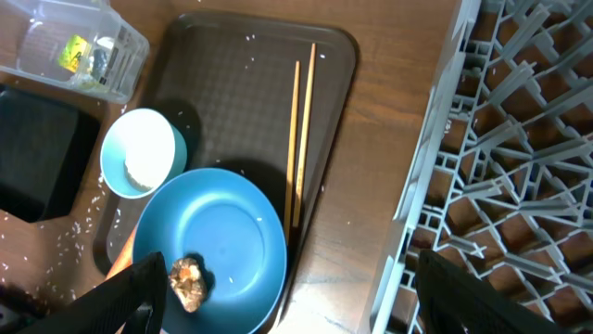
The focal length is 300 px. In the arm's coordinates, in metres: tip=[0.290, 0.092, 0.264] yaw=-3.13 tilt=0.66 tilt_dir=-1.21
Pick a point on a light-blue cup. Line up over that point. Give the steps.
Light-blue cup: at (143, 128)
Spot straight below the gripper: (354, 236)
Error right in the image ~ -0.290 m
Error up in the image ~ 0.145 m
Image right, in the arm's axes = (cos(yaw), sin(yaw)) = (cos(-3.13), sin(-3.13)) = (-1.000, -0.012)
Image up, in the arm's axes = (-sin(yaw), cos(yaw)) = (0.012, -1.000)
Move = error right * image right + error up * image up = -0.290 * (-1.000, -0.012) + 0.145 * (0.012, -1.000) = (0.292, -0.142) m
Goal = tip + move = (0.290, 0.092) + (0.292, -0.142) = (0.582, -0.050) m
Distance to move = sqrt(0.292**2 + (-0.142)**2) = 0.325 m
Lined up already (within 0.02 m)? 0.325 >= 0.02, so no
